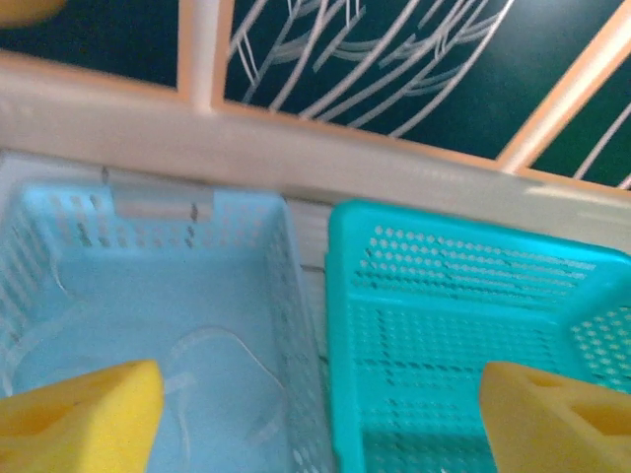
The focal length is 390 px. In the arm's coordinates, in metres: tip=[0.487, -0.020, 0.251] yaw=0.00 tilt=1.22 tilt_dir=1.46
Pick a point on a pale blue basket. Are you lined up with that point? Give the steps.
Pale blue basket: at (296, 296)
Going straight down, the gripper lands: below the image
Offset right in the image: about 0.030 m
Offset up in the image: about 0.133 m
Image right, in the arm's axes = (cos(yaw), sin(yaw)) = (cos(0.00), sin(0.00)) = (1.000, 0.000)
Image up, in the arm's axes = (-sin(yaw), cos(yaw)) = (0.000, 1.000)
Move = offset right * image right + offset up * image up = 0.030 * (1.000, 0.000) + 0.133 * (0.000, 1.000) = (0.030, 0.133) m
Target = tip + move = (0.487, -0.020) + (0.030, 0.133) = (0.517, 0.113) m
Distance to move = sqrt(0.030^2 + 0.133^2) = 0.136 m
Lined up (within 0.02 m)? 0.136 >= 0.02, so no
